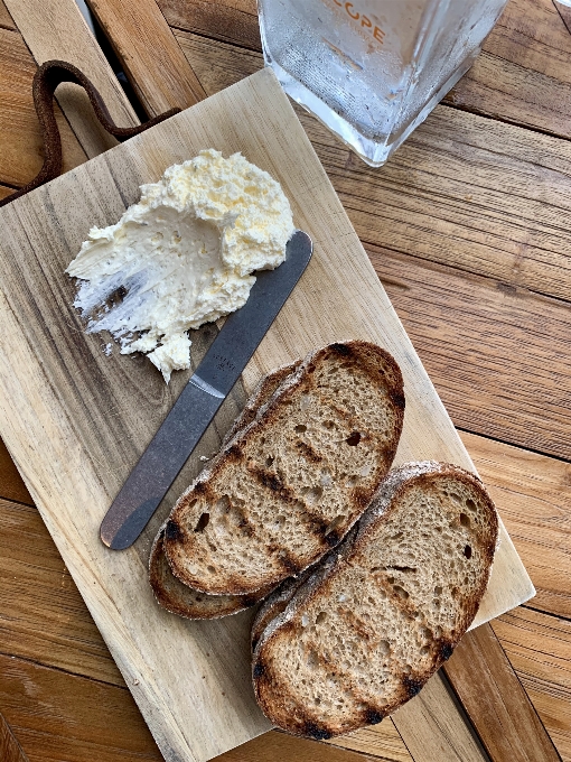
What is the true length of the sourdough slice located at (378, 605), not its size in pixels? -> Somewhere around 14.4 cm.
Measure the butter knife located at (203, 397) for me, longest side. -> It's about 17.2 cm long.
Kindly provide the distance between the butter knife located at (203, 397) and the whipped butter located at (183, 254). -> That's roughly 6.6 cm.
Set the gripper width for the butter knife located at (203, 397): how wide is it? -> About 1.7 cm, judging by the image.
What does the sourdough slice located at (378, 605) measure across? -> That'd be about 7.1 cm.
